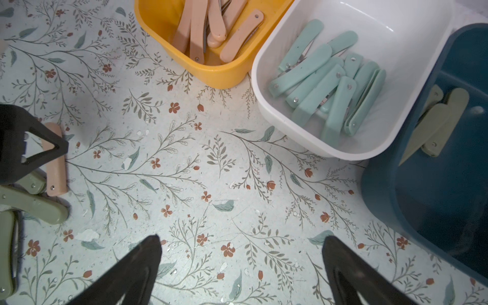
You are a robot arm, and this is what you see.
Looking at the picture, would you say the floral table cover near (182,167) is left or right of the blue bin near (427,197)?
left
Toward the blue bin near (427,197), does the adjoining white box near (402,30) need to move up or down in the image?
down
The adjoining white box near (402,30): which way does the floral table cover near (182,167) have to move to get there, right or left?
right
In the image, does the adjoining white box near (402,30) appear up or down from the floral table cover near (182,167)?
up
